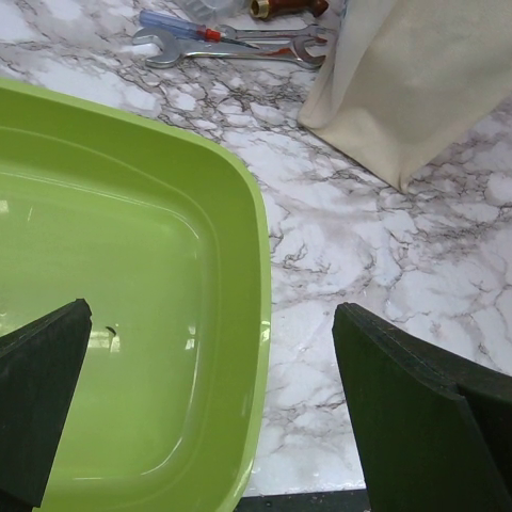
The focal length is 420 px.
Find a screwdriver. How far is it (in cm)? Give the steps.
Pixel: (179, 27)
Edge pixels: (140, 16), (247, 46)
Apparent size = √((247 - 140)² + (46 - 16)²) = 111 px
Real size ≈ 11.9 cm
Depth = focal length × real size / apparent size = 420 × 11.9 / 111 = 45.0 cm
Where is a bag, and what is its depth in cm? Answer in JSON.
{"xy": [416, 69], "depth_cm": 37.5}
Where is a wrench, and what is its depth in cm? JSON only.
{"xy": [175, 48], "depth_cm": 43.5}
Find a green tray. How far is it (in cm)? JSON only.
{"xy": [34, 200], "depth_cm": 33.9}
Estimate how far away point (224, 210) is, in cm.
34.2
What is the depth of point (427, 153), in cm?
43.4
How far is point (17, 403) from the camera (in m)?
0.10
